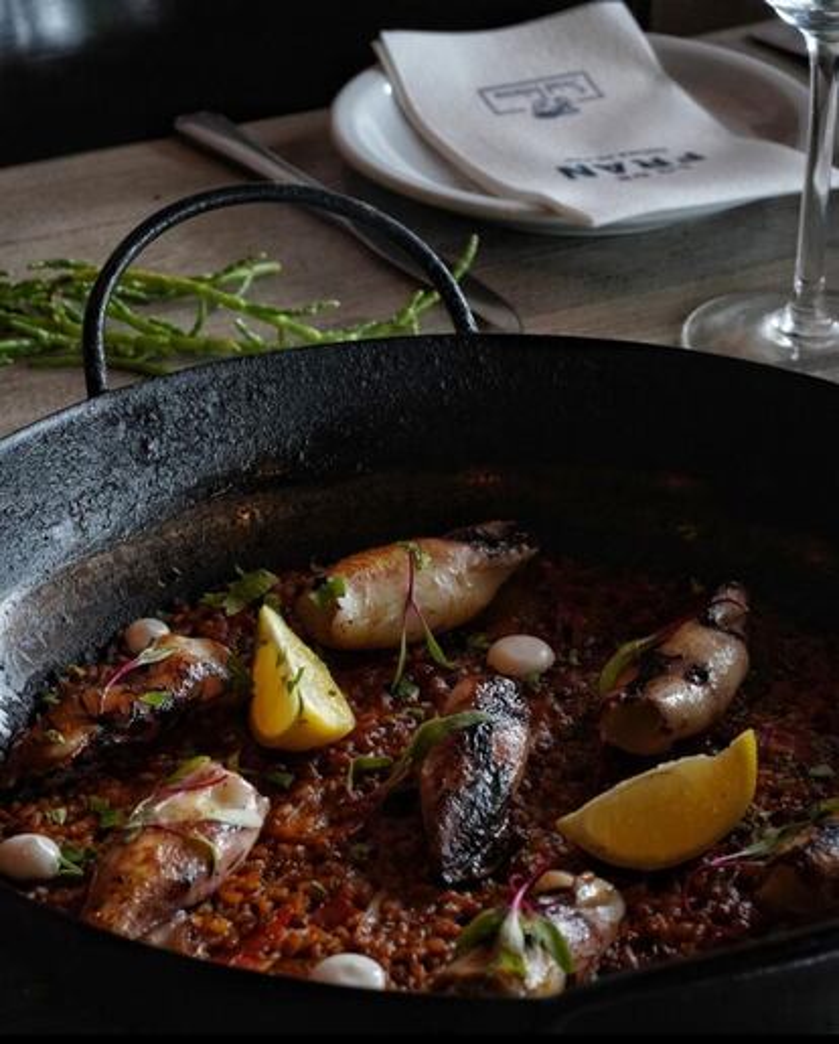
- the white plate depth estimate: 41.5 inches.
- est. distance the pan handle located at column 236, row 201 to the white plate located at column 450, row 189: 10.3 inches.
- the grilled squid located at column 414, row 586–the metal knife located at column 288, row 173 distance: 14.8 inches.
- width (the grilled squid located at column 414, row 586): 1.0 inches.
- the grilled squid located at column 414, row 586 tip-to-tip length: 2.6 inches.
- the microgreen sprig located at column 414, row 607 z-depth: 30.4 inches.
- the lemon wedge located at column 669, row 809 width: 0.9 inches.
